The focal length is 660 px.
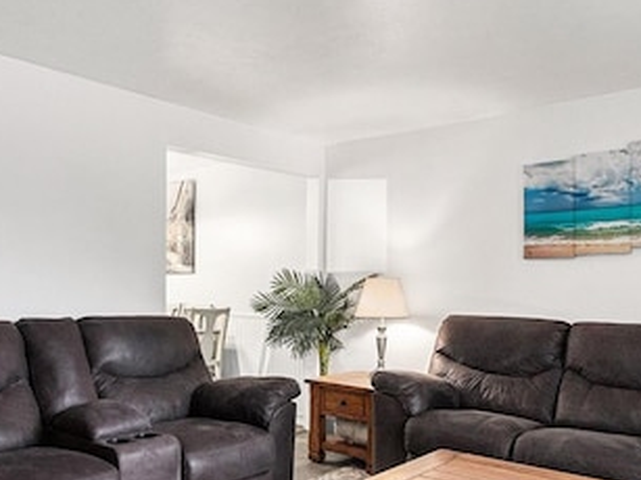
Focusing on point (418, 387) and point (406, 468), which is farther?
point (418, 387)

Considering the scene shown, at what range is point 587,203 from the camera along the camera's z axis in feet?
14.5

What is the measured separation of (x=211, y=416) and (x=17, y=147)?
6.07 ft

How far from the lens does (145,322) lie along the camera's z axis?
376 cm

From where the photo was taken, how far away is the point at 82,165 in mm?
3886

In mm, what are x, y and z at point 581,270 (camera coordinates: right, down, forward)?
(1662, 214, 4449)

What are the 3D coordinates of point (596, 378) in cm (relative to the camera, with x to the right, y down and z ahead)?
(153, 79, 382)

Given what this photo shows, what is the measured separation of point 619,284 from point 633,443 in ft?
4.32

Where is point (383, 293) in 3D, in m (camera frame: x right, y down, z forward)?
(0.45, 0.41, 4.93)

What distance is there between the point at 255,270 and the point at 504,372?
8.58 ft

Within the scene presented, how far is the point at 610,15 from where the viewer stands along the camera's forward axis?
3206mm

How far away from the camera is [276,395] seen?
3456 millimetres

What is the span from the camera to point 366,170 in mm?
5507

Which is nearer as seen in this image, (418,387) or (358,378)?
(418,387)

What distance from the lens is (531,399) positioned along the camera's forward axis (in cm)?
389

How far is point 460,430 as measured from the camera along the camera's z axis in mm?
3534

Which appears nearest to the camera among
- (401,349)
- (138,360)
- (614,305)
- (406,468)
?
(406,468)

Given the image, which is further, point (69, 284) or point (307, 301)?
point (307, 301)

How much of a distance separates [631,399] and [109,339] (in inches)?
112

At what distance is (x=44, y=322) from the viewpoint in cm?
329

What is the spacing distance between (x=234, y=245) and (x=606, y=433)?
12.0ft

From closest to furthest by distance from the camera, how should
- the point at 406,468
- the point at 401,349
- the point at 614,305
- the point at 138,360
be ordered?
the point at 406,468
the point at 138,360
the point at 614,305
the point at 401,349

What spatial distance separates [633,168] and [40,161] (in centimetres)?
352
